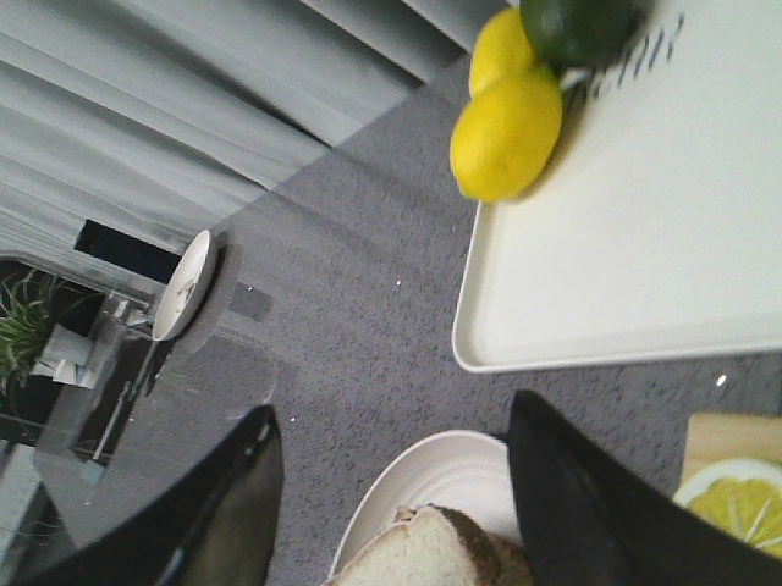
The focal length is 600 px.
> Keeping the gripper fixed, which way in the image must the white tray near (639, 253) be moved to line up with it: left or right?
Left.
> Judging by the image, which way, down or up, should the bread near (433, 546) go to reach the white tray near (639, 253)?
Up.
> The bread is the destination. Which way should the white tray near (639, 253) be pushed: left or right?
Left.
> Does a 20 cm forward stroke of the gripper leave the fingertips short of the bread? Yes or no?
No.
